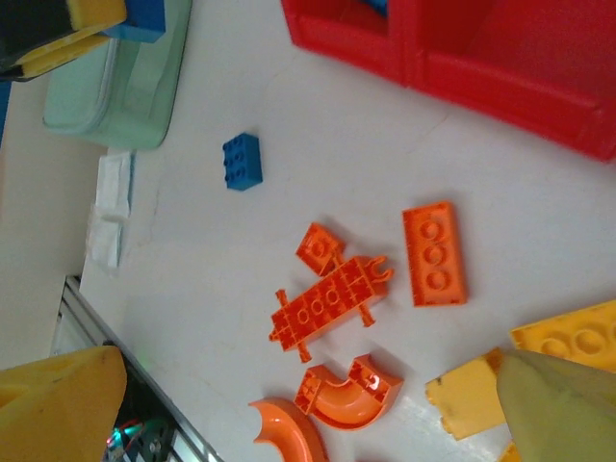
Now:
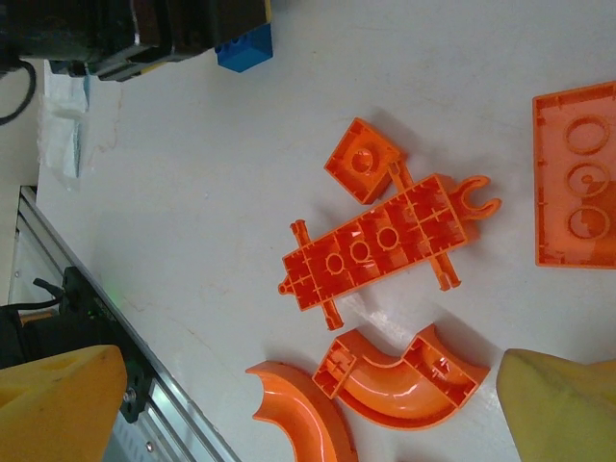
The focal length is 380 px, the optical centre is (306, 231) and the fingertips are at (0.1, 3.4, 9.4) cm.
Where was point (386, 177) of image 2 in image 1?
[330, 259]
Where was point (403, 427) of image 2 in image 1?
[352, 428]
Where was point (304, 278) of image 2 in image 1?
[285, 328]
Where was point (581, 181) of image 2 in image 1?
[431, 256]
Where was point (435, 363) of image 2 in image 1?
[367, 377]
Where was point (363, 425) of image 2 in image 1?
[329, 433]
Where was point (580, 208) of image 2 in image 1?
[432, 271]
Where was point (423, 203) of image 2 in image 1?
[350, 273]
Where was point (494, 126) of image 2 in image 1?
[390, 225]
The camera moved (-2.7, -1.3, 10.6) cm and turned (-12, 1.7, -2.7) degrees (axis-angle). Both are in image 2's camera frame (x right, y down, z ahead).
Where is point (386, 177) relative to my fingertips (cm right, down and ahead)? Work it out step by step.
Same point in image 1: (330, 259)
Lens distortion: small
Corrected for the turn = (330, 259) rotated by (12, -1.7, 2.7) degrees = (319, 180)
Shift in x = 319 - 386 = -67 px
Pixels from centre = 319 - 306 = 13 px
Depth = (focal length · move right - pixels from centre · move ahead) / shift = (380 · (-2.7) - 13 · 10.6) / (-67) = (-1026 - 137.8) / (-67) = -1163.8 / (-67) = 17.4 cm
Right of the camera = (x - centre x) · depth / focal length = (386 - 306) · 17.4 / 380 = 3.7 cm
Down from the camera = (y - centre y) · depth / focal length = (177 - 231) · 17.4 / 380 = -2.5 cm
From the fingertips = (right, down, depth) - fingertips = (3.7, -2.5, 17.4) - (0.1, 3.4, 9.4) = (3.6, -5.9, 8.0) cm
Between the fingers? no
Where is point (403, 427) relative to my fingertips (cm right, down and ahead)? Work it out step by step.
Same point in image 1: (352, 428)
Lens distortion: small
Corrected for the turn = (352, 428) rotated by (12, -1.7, 2.7) degrees = (331, 337)
Shift in y = 337 - 427 = -90 px
Pixels from centre = 337 - 231 = 106 px
Depth = (focal length · move down - pixels from centre · move ahead) / shift = (380 · (-1.3) - 106 · 10.6) / (-90) = (-494 - 1123.6) / (-90) = -1617.6 / (-90) = 18.0 cm
Right of the camera ≈ 4.7 cm
Down from the camera ≈ 9.5 cm
From the fingertips = (right, down, depth) - fingertips = (4.7, 9.5, 18.0) - (0.1, 3.4, 9.4) = (4.6, 6.1, 8.6) cm
Between the fingers? no
